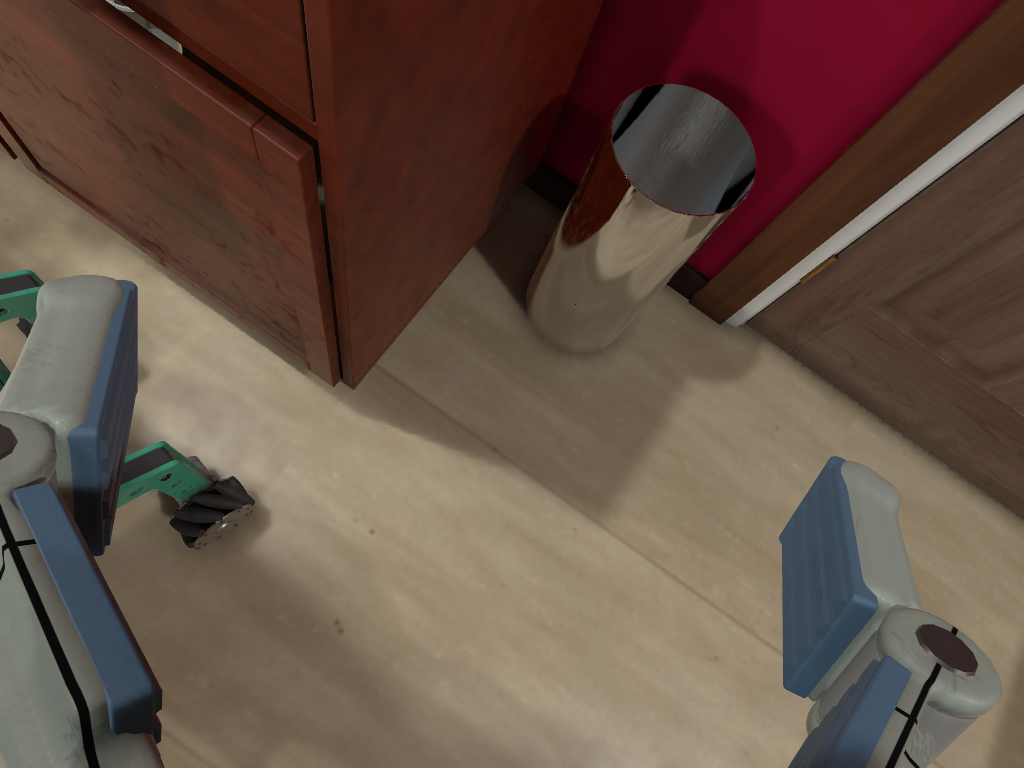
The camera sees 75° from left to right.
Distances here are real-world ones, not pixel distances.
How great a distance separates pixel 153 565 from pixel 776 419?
3.664 ft

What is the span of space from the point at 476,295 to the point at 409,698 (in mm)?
695

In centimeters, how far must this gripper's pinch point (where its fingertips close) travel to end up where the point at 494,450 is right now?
105.5

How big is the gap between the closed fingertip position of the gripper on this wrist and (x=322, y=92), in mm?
410

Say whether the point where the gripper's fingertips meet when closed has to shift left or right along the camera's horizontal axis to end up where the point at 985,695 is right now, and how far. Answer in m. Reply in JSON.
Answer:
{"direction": "right", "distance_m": 0.063}

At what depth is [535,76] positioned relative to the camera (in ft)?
2.83

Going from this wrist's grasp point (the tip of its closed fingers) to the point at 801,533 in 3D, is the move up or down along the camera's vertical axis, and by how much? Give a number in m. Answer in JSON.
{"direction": "down", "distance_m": 0.021}

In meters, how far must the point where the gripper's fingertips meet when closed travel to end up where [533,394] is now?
1.10

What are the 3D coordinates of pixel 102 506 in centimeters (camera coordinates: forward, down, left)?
(8.8, 1.6, 5.4)

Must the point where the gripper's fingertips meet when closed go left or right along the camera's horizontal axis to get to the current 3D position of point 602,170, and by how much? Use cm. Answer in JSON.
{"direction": "right", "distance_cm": 12.0}

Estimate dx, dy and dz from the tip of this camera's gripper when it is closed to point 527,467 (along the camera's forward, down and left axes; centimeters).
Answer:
(105.1, 13.9, -3.1)

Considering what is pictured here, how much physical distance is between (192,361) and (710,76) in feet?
3.02

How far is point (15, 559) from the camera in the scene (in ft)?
0.21

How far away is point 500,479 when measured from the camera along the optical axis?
3.812ft

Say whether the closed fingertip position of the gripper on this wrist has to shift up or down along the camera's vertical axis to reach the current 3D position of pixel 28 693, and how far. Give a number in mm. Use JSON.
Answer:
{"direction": "down", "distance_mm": 20}

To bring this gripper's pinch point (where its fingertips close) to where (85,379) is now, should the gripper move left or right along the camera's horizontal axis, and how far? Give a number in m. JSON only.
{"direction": "left", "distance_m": 0.052}

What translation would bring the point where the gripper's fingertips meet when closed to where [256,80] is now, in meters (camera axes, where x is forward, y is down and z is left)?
(0.368, -0.231, 0.185)

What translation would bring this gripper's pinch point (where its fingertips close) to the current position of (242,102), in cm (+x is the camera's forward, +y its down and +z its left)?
(39.2, -22.5, 20.5)

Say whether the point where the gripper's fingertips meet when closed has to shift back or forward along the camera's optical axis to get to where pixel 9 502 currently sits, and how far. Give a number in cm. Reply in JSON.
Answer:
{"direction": "back", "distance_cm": 5.7}

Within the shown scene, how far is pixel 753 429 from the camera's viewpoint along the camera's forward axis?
1.29 metres
